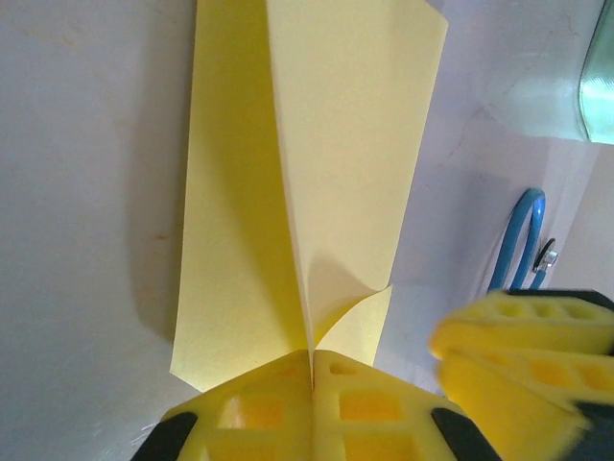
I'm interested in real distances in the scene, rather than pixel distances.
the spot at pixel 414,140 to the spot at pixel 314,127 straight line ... 5.6 cm
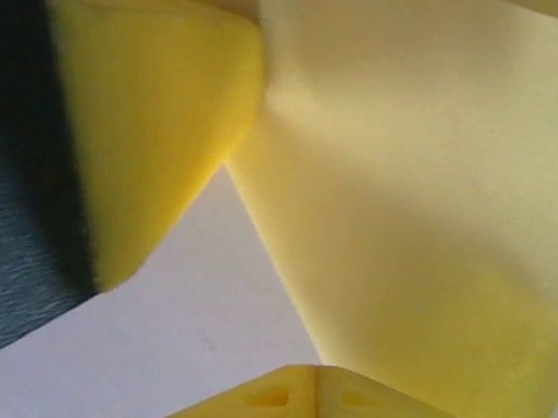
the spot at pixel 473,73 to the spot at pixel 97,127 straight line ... 4.5 cm
